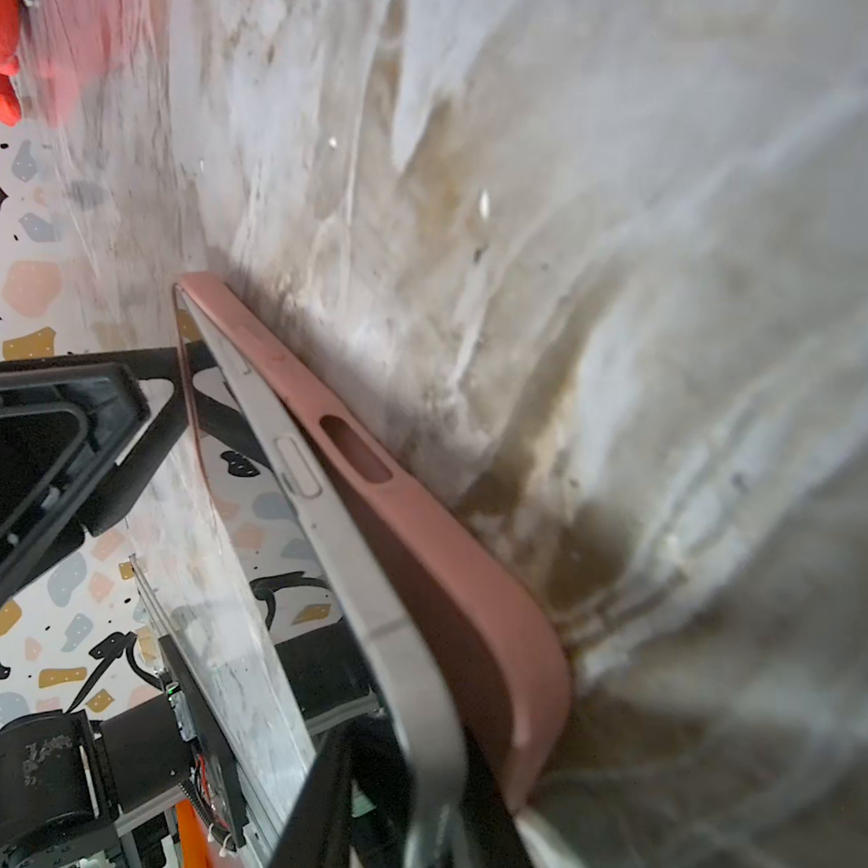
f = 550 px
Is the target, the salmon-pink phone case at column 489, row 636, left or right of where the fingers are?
right
